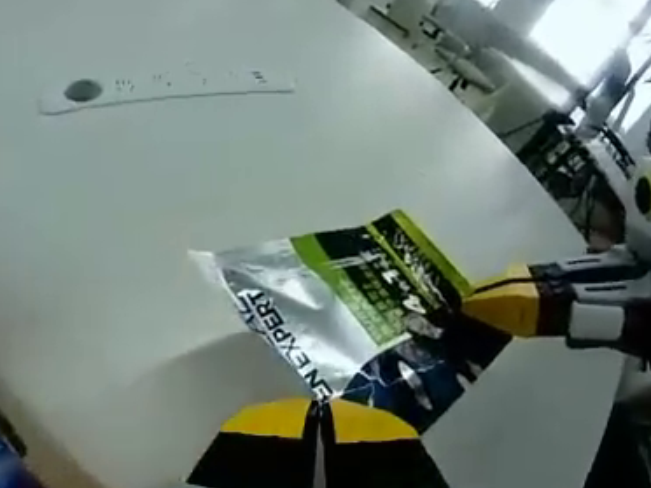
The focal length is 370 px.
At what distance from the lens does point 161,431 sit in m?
0.168

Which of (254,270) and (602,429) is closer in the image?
(254,270)

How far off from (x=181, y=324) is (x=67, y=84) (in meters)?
0.283

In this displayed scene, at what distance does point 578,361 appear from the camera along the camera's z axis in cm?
35.5

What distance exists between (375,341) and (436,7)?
4.089 meters

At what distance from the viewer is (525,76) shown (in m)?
1.624

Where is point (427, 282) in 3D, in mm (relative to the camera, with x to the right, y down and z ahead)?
(60, 23, 210)

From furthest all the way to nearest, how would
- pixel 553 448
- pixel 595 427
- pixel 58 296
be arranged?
pixel 595 427 → pixel 553 448 → pixel 58 296

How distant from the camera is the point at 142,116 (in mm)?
301

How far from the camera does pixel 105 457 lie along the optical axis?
0.476 feet

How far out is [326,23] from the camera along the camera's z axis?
66.5 cm

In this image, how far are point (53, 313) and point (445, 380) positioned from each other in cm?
22.3

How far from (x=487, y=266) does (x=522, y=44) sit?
12.672ft

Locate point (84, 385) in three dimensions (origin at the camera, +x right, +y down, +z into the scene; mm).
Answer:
(-133, 81, 162)

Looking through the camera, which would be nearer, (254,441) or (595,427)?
(254,441)

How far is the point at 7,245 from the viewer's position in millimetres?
180

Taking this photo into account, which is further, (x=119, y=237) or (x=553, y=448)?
(x=553, y=448)

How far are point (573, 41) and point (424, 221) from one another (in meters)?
3.863

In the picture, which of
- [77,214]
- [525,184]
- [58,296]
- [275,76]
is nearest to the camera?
[58,296]

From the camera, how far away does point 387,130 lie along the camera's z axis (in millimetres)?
468

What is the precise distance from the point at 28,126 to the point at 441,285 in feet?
1.167

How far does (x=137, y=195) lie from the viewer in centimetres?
25.1

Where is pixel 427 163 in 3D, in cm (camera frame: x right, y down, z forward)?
(13.3, -10.4, 45.8)
